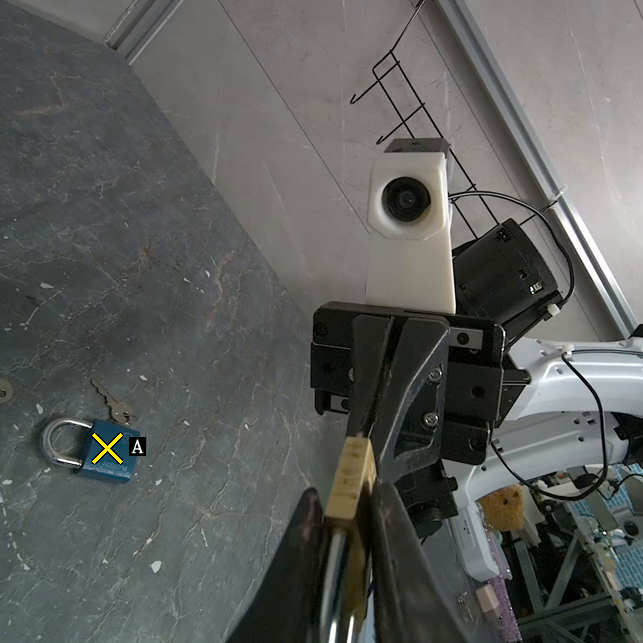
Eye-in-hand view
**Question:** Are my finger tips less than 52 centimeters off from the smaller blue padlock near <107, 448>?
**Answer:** yes

